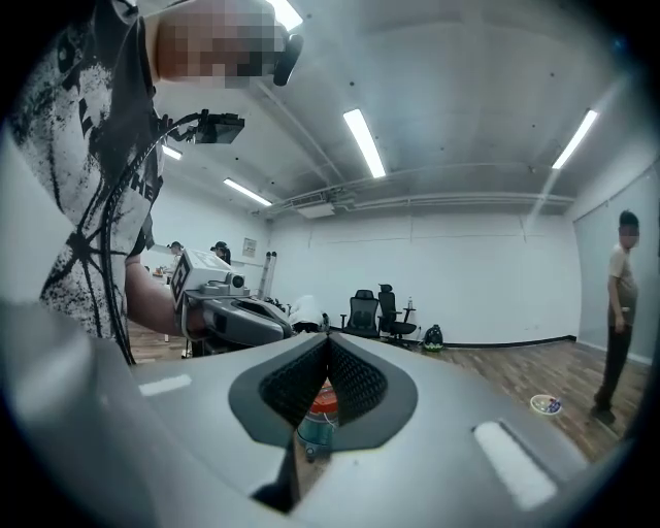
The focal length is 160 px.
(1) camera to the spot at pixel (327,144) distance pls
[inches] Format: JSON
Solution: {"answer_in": 98.7}
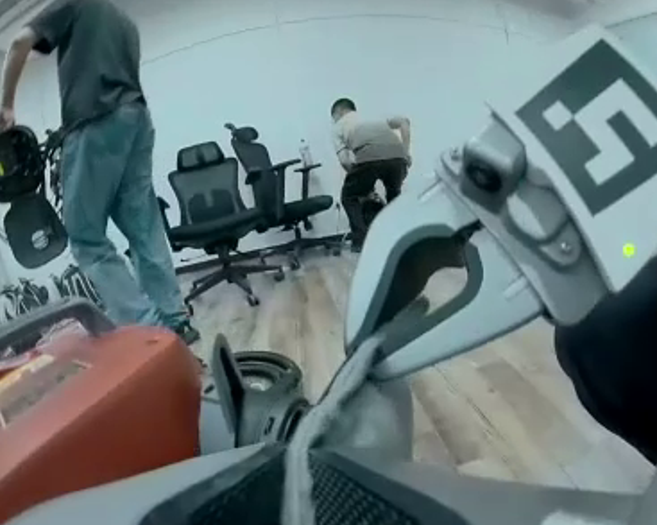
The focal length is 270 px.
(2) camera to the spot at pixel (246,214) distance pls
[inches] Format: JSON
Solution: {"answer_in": 54.3}
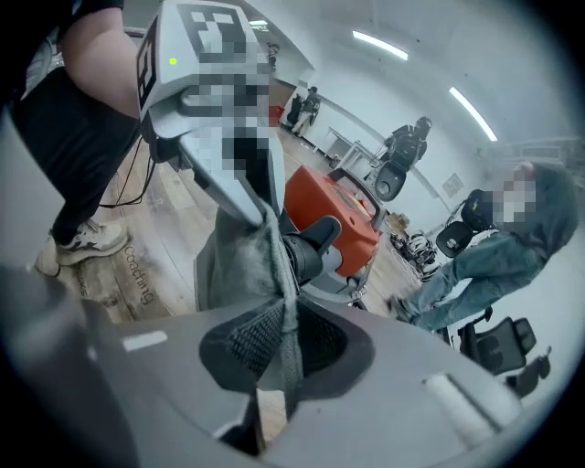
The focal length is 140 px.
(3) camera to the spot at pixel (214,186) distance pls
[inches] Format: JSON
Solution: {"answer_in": 3.4}
